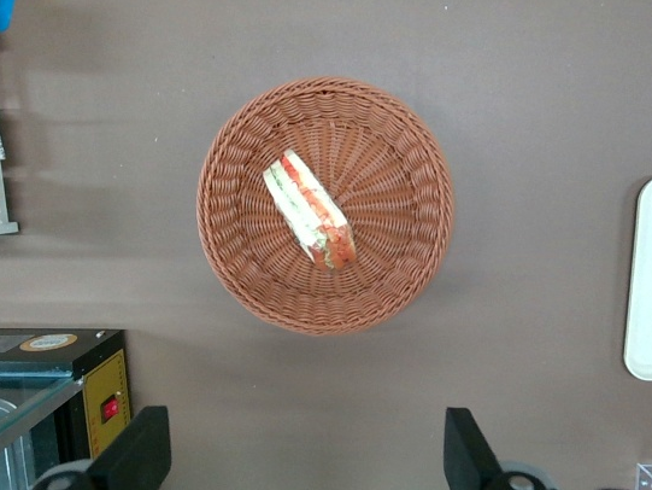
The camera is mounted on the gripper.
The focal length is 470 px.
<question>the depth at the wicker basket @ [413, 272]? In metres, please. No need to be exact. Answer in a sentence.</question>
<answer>I'd estimate 0.55 m.</answer>
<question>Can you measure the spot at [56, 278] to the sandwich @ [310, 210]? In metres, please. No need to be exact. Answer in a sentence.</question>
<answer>My estimate is 0.38 m.</answer>
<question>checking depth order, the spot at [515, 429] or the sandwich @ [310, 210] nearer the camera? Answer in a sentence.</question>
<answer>The sandwich @ [310, 210] is closest.</answer>
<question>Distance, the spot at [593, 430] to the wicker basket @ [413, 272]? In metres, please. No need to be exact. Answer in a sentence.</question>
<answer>I'd say 0.34 m.</answer>
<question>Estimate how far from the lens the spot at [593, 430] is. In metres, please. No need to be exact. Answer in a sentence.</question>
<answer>The depth is 0.61 m.</answer>
